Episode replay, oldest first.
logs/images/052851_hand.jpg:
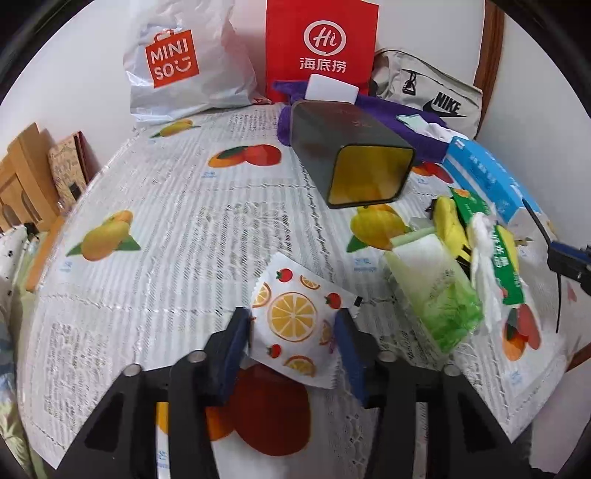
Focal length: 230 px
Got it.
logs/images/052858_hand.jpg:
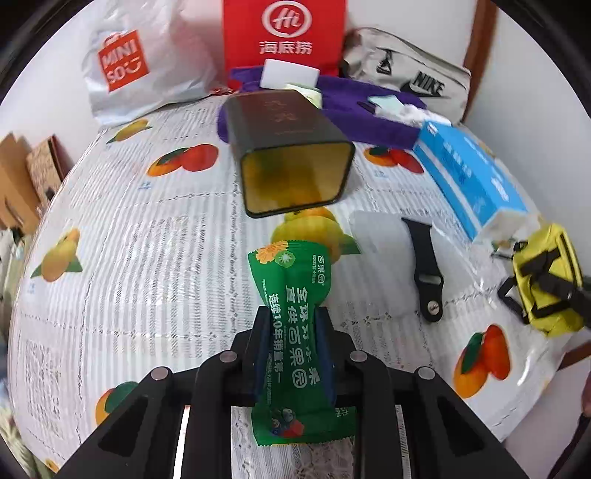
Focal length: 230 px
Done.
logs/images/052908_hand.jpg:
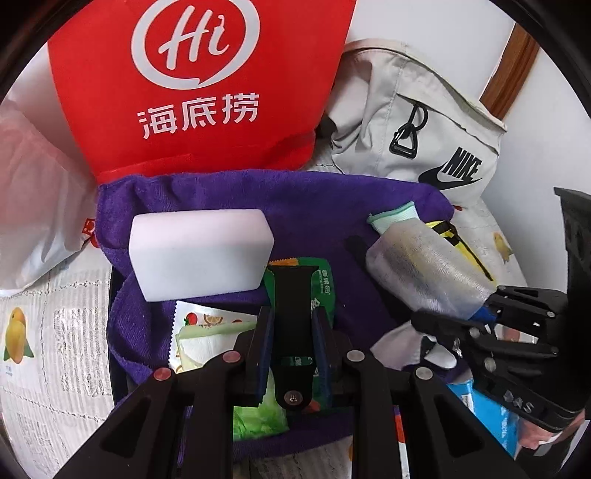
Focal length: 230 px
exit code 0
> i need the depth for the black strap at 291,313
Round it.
5 inches
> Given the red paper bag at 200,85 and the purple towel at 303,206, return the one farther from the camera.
the purple towel
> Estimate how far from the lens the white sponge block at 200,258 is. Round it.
5 inches
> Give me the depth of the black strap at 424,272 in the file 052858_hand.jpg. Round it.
6 inches
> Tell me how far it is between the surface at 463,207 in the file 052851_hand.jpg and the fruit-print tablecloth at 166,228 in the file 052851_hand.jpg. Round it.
10 inches
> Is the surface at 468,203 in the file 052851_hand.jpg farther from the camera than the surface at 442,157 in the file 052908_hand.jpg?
no
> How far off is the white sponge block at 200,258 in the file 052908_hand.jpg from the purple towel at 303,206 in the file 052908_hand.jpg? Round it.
5 inches
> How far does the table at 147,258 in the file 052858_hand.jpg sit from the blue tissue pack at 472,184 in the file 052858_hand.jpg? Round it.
12 inches
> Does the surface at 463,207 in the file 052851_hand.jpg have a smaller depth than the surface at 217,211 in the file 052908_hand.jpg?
no
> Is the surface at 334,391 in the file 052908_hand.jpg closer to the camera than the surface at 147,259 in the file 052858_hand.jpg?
yes
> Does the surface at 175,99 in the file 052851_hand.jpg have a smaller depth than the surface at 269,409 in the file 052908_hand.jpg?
no
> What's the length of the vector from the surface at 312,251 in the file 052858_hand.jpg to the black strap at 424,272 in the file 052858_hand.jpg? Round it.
4 inches
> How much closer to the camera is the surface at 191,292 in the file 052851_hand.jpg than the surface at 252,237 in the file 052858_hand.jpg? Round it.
1 inch
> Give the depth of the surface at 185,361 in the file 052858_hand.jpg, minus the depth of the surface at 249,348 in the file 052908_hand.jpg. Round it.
1 inch
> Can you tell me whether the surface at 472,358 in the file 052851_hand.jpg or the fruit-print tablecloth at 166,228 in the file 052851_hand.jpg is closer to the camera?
the surface at 472,358 in the file 052851_hand.jpg
